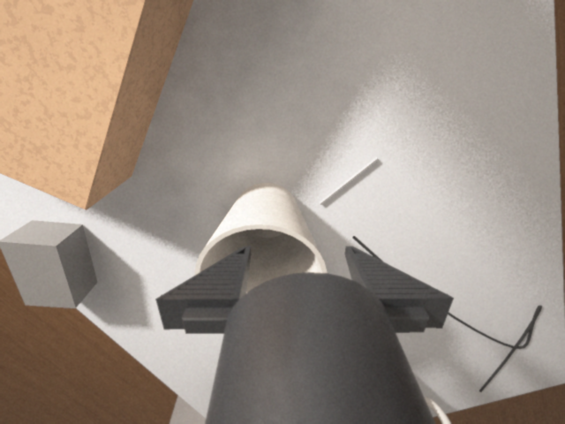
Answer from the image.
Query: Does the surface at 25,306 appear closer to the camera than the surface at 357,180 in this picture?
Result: no
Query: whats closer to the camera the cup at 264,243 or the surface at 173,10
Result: the surface at 173,10
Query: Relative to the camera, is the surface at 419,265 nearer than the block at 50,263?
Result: no
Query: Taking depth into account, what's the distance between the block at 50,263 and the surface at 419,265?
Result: 0.357 metres
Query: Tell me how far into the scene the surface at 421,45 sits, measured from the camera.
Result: 0.205 metres
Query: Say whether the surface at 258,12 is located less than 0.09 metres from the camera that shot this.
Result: no
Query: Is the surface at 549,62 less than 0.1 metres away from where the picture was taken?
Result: no
